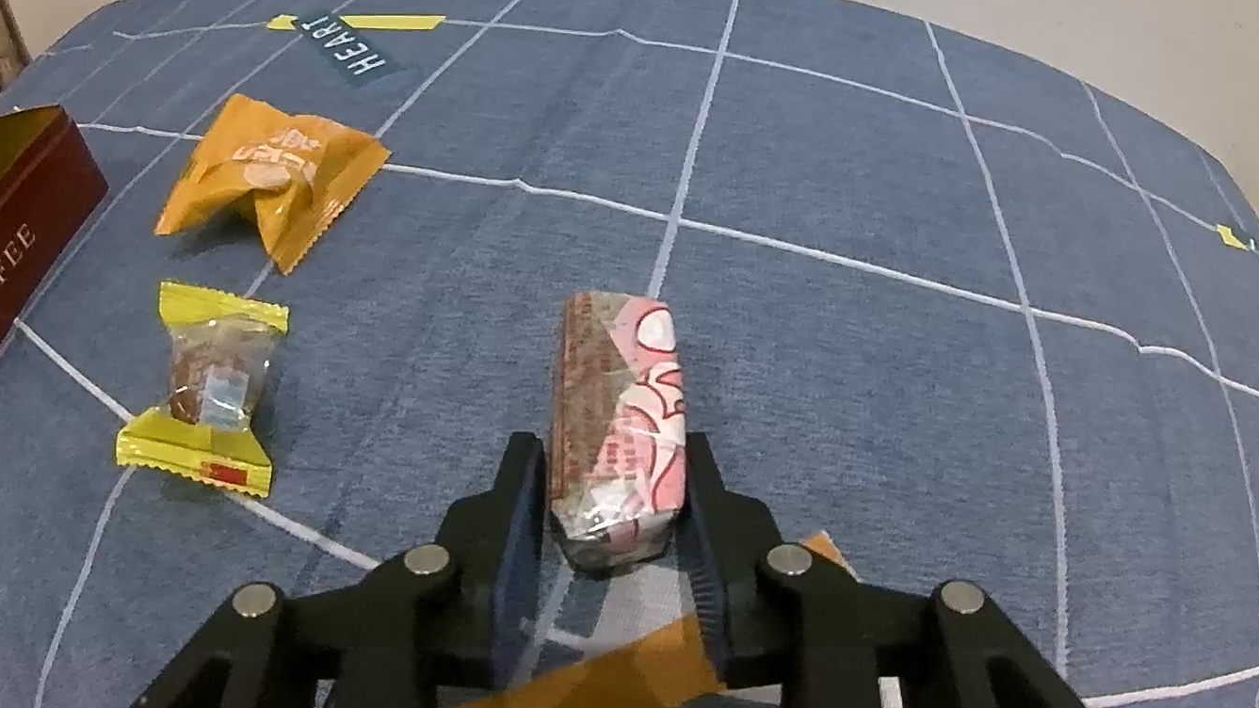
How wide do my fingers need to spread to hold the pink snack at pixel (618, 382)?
0.9 inches.
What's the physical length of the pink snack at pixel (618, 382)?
2.1 inches.
